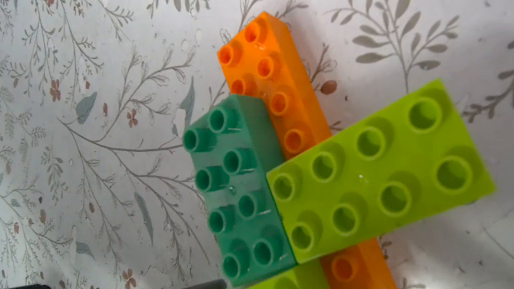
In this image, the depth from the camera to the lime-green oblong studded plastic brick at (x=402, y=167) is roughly 8.7 cm.
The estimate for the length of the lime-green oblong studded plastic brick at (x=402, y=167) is 6.1 cm.
